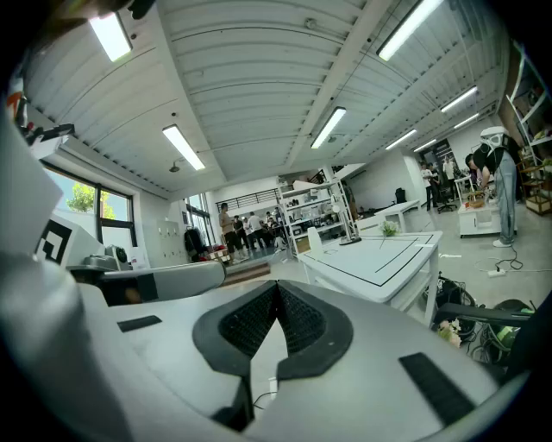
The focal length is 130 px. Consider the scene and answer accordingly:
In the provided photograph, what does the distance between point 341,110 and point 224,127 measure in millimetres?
1942

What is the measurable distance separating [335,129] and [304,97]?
142.4 centimetres

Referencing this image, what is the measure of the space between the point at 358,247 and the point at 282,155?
3.334 m

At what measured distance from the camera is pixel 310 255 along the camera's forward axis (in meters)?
0.916

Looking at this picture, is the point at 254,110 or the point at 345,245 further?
the point at 254,110

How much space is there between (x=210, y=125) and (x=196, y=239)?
11.249 feet

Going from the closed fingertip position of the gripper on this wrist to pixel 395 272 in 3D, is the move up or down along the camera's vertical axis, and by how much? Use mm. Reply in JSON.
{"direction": "down", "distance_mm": 143}

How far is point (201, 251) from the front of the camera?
3.819 m

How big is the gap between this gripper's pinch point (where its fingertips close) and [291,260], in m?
3.627

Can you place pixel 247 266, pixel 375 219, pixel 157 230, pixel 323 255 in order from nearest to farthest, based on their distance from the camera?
pixel 323 255 → pixel 375 219 → pixel 157 230 → pixel 247 266

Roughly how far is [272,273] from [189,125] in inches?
129.71

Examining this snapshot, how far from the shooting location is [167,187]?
299.2 cm

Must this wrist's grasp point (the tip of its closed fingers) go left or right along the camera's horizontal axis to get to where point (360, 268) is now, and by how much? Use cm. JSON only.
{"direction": "right", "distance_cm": 35.5}

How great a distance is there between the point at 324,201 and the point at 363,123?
2367 millimetres

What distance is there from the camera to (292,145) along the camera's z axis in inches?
119.62

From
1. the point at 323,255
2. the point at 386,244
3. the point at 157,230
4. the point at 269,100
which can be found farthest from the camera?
the point at 157,230

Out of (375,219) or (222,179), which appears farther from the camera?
(222,179)

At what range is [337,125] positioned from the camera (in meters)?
2.546

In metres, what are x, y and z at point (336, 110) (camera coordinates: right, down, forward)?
(0.914, -1.649, 1.619)

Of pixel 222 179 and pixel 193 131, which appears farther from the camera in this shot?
pixel 222 179

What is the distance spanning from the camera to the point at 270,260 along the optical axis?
3.908 m

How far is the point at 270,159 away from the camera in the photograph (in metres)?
3.477

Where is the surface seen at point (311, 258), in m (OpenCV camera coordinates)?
(0.229, 0.292, 0.857)

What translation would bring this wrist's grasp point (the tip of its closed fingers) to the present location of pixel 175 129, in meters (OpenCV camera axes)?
(-1.252, -1.118, 1.064)

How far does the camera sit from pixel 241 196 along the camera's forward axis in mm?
5080

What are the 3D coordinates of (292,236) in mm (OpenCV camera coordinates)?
(364, 530, 3267)

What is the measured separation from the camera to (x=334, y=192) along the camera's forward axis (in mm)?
4195
